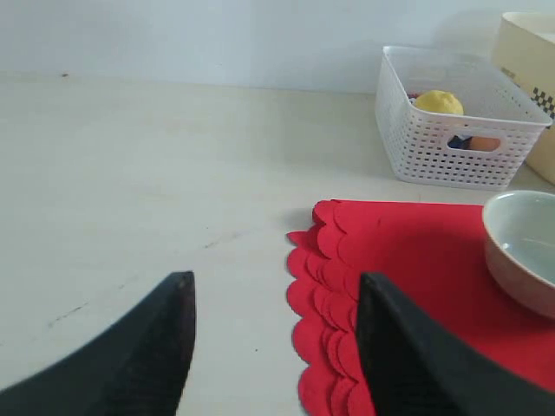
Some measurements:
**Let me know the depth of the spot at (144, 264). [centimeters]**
35.5cm.

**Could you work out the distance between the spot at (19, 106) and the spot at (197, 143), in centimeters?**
24.4cm.

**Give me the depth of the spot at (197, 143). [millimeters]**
519mm.

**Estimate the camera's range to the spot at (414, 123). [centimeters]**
44.4cm.

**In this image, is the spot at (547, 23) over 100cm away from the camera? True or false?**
False.

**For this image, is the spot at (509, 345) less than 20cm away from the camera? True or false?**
False.

